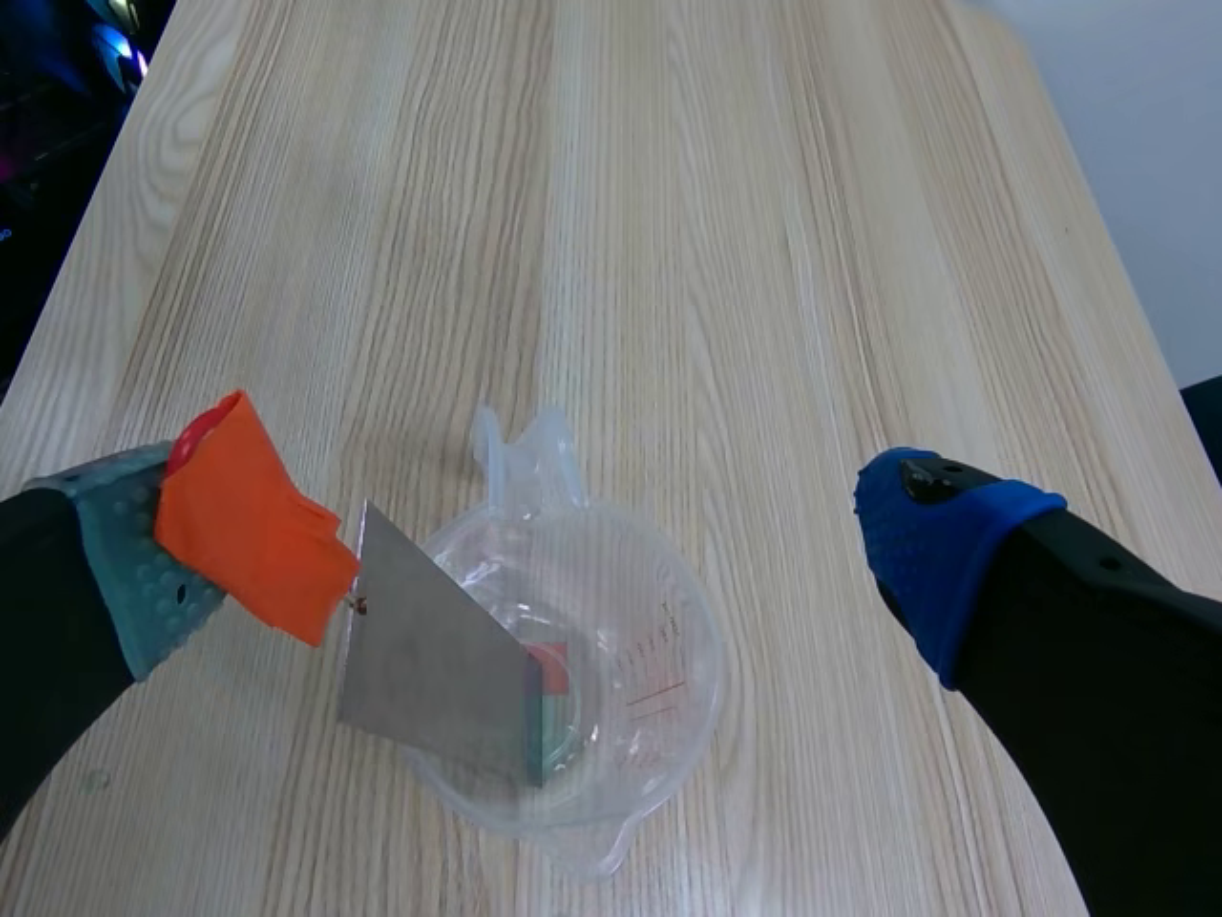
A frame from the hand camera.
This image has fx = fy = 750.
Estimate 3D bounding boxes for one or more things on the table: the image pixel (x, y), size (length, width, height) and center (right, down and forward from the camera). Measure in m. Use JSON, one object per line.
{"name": "clear plastic measuring cup", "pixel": [627, 640], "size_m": [0.157, 0.087, 0.086], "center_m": [-0.036, 0.047, 0.248]}

